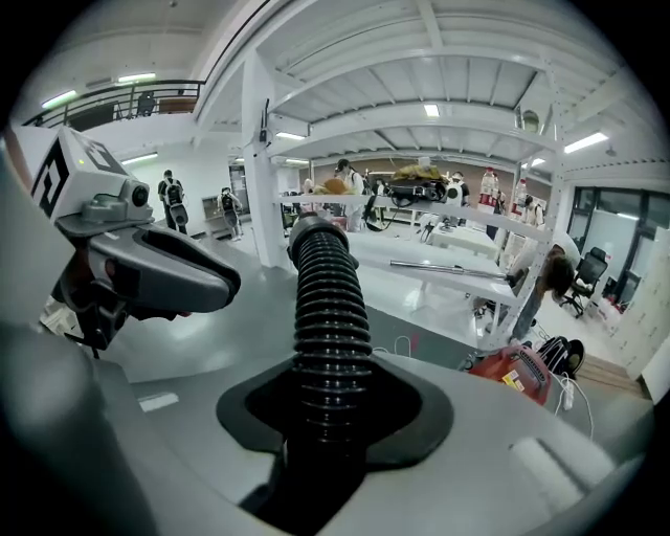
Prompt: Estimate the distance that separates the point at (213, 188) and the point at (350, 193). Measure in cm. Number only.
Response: 442.8

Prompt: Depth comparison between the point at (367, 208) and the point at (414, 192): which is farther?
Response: point at (367, 208)

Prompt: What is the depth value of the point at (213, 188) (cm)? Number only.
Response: 342.0

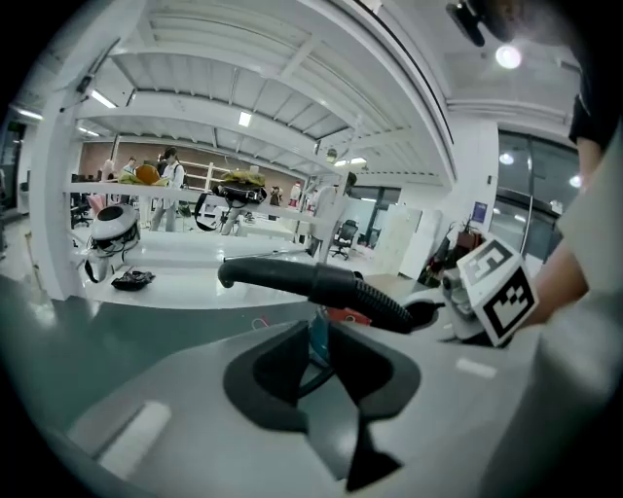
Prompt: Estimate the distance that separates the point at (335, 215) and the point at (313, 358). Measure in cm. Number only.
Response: 101.2

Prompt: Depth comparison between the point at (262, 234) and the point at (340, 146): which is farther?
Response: point at (340, 146)

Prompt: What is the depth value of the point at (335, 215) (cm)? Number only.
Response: 117.2

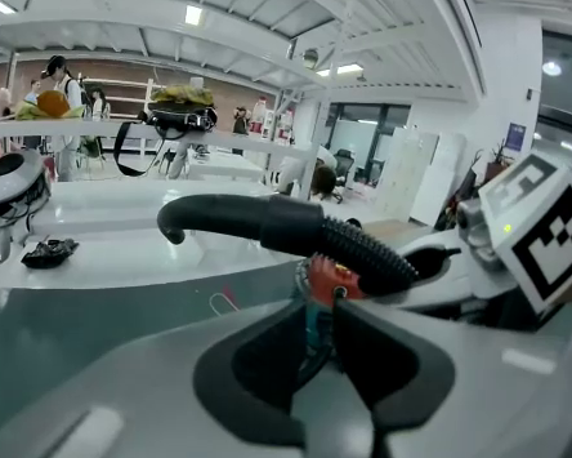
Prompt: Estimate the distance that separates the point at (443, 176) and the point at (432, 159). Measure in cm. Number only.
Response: 40.5

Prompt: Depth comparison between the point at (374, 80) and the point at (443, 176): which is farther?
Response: point at (374, 80)

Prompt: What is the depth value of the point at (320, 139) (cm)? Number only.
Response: 102.3

